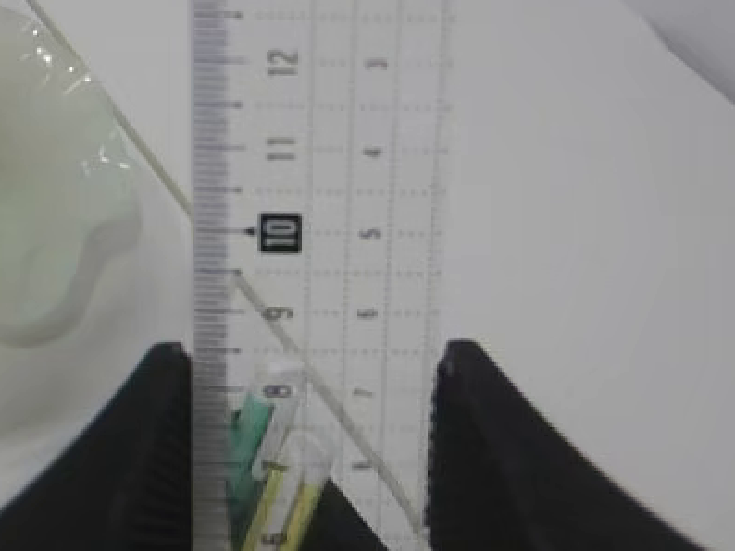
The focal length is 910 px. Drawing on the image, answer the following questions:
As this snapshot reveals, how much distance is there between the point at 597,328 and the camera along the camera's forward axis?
541 mm

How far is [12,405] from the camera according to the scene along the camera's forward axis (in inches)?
13.95

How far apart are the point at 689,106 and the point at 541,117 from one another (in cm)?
19.4

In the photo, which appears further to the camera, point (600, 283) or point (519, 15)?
point (519, 15)

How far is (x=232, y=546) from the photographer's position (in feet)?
0.371

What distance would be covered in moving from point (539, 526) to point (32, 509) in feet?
0.141

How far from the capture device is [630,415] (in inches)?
19.81

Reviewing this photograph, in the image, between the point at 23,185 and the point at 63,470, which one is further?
the point at 23,185

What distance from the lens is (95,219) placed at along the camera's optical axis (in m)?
0.367

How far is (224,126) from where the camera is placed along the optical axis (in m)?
0.098

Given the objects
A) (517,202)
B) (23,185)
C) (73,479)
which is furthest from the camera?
(517,202)

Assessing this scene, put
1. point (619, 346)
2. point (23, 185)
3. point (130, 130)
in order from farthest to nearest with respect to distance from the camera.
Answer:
point (619, 346) → point (130, 130) → point (23, 185)

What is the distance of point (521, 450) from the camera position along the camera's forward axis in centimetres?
9.2

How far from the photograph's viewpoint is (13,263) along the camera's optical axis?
379mm

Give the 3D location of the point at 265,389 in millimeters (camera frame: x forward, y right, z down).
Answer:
(108, -12, 13)

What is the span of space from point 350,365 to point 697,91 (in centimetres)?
80.4

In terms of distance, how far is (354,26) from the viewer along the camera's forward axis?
0.097 m

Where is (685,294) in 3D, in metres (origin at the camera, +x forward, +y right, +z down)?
(0.603, 0.204, 0.011)

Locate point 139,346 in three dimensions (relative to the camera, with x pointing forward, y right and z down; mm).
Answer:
(399, -100, 31)

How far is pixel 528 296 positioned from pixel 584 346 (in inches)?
1.59

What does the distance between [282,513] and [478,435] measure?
3.1cm

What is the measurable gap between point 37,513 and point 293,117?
47 millimetres
